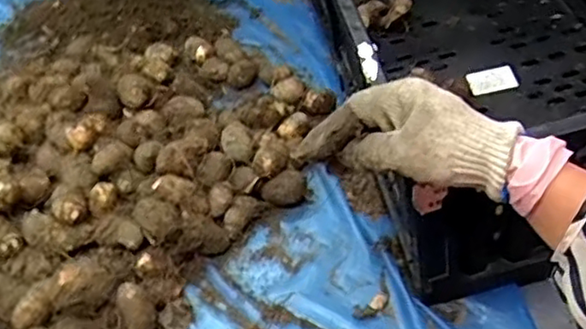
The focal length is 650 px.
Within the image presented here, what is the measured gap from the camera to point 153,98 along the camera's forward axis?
805 millimetres

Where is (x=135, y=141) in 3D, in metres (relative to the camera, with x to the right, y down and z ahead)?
(-0.179, -0.027, 0.752)

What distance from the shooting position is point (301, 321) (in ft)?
2.177

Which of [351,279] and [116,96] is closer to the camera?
[351,279]

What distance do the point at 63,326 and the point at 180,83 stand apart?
323mm

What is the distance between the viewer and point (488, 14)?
35.77 inches

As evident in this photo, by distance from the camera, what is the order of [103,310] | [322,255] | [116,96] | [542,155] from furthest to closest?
[116,96]
[322,255]
[103,310]
[542,155]

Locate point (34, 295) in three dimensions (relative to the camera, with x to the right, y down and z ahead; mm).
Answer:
(-244, 123, 636)

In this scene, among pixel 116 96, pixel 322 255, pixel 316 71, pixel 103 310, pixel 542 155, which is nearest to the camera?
pixel 542 155

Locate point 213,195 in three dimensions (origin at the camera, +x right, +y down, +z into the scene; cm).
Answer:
(-8.7, 3.3, 71.8)

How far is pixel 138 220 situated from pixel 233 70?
0.959 ft

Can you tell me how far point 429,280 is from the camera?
62.8 centimetres

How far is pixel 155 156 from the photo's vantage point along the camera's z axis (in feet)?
2.369

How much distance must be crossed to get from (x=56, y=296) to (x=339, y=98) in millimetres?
421

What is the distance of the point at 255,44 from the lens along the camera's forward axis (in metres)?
0.964

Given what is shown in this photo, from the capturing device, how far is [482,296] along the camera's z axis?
659mm

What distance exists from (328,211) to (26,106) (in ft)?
1.312

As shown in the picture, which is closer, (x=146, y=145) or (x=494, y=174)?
(x=494, y=174)

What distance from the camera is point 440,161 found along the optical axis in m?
0.446

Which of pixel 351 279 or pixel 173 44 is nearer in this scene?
pixel 351 279

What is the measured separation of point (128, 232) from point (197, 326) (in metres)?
0.118

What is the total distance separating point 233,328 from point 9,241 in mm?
248

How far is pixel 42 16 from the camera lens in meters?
1.015
